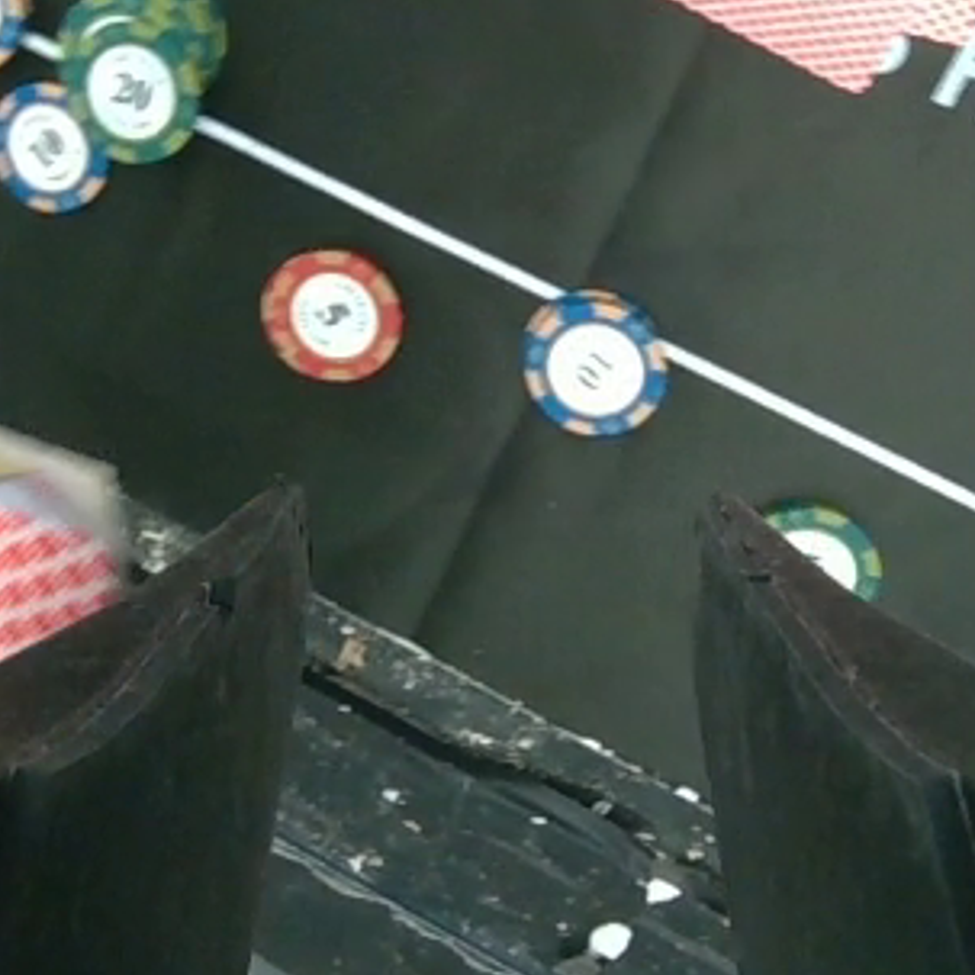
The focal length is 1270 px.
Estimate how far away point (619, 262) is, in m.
0.362
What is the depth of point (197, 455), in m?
0.416
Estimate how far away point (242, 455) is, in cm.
41.1
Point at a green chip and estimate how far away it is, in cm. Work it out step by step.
Position in the image: (838, 538)
Opposite edges: (788, 503), (879, 580)
Size in pixels = √((879 - 788)² + (580 - 503)²) = 119 px
Real size ≈ 3.5 cm
Depth = focal length · real size / size in pixels = 1270 · 3.5 / 119 = 37.4 cm
